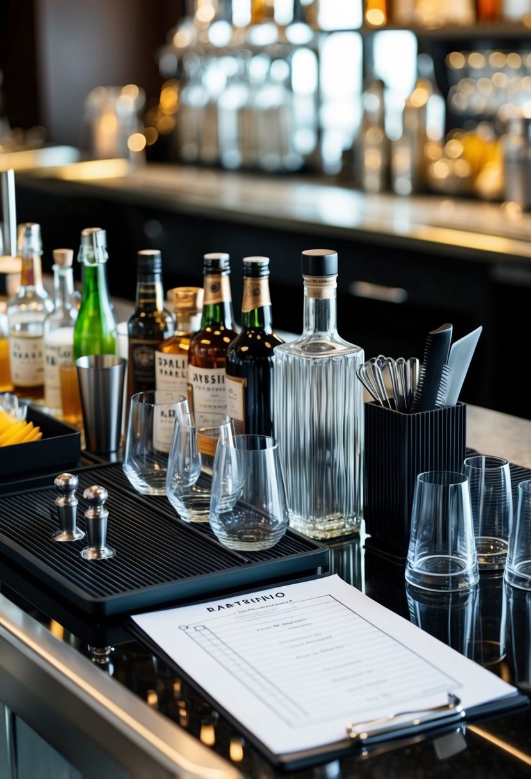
Which one is deeper in the image, the clipboard or the black utensil holder?
=> black utensil holder
What distance separates the liquor bottle at column 320, row 413 from the camera? (Unit: m) A rough figure will do. Number only.
=> 1.6
How much more depth does the small bottle in background at column 252, row 355 have than the white checklist paper at column 313, row 662? (Unit: m) A rough figure will do. Number only.
=> 0.3
What's the depth to the blurred bottle on shelf at column 29, row 317? (Unit: m) A rough figure will do. Number only.
=> 2.1
How much distance separates the camera from the point at column 458, row 608? (Unit: m) A rough figure will do. Number only.
=> 1.5
Camera distance of the point at column 33, row 574? (Unit: m) A rough figure will do. Number only.
=> 1.6
For this image, is the point at column 272, row 595 less than 0.9 m away from the camera? (yes/no)
=> No
